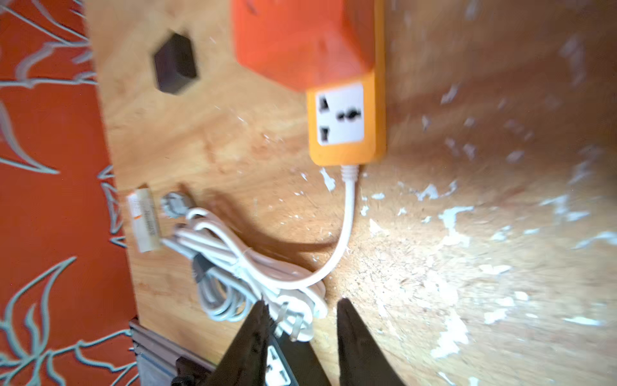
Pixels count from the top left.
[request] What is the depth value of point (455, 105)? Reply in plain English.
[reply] 14.0 centimetres, roughly.
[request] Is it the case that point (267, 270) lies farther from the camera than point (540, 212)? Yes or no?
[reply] yes
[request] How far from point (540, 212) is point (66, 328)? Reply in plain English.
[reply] Approximately 70.7 centimetres.
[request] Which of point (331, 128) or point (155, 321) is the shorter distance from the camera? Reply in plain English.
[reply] That would be point (331, 128).
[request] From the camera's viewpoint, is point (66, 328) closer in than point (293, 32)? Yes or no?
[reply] no
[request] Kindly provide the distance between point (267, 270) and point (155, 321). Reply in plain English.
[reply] Around 36.0 centimetres.
